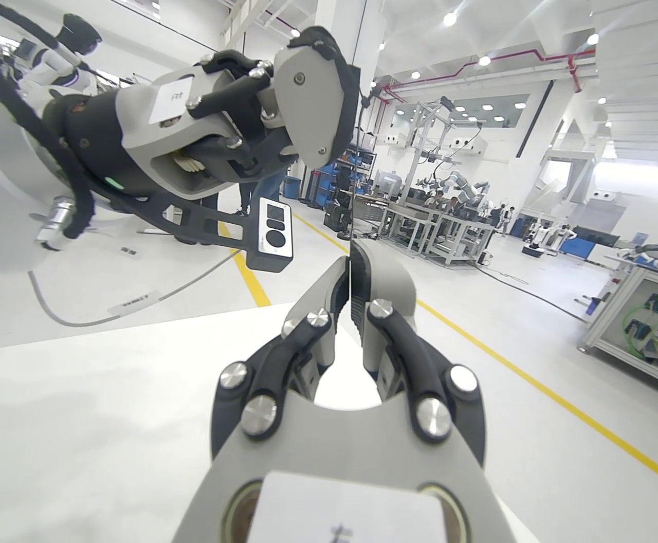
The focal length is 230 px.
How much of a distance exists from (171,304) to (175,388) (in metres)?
1.53

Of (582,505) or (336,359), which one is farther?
(582,505)

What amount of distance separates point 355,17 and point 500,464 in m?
6.51

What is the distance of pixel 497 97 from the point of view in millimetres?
6302

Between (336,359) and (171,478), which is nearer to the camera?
(171,478)

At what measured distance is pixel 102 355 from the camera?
1.189 ft

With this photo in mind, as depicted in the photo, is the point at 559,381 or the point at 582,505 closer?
the point at 582,505

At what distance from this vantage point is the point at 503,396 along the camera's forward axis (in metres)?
1.48

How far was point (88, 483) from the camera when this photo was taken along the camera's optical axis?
233 millimetres

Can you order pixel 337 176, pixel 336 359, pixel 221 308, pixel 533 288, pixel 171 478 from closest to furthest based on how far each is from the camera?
1. pixel 171 478
2. pixel 336 359
3. pixel 221 308
4. pixel 533 288
5. pixel 337 176

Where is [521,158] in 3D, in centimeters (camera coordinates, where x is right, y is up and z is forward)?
(454.1, 252.3, 603.5)

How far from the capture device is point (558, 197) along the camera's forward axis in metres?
5.94

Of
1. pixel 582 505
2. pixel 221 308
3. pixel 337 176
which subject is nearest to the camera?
pixel 582 505

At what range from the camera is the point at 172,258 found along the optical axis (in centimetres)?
208.2

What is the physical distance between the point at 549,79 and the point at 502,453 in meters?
7.90

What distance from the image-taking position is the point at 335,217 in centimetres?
423.6

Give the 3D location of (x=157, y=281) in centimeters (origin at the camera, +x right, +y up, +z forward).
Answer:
(-146.1, -20.8, 173.8)

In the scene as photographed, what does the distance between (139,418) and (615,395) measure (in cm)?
289.0

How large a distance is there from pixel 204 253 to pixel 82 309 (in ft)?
3.35

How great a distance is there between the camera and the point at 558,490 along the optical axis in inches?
39.61

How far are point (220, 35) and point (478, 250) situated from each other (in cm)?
840.9

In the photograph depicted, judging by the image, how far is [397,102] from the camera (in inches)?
285.49

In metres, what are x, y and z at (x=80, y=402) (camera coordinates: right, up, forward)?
(-0.351, -0.194, 0.297)
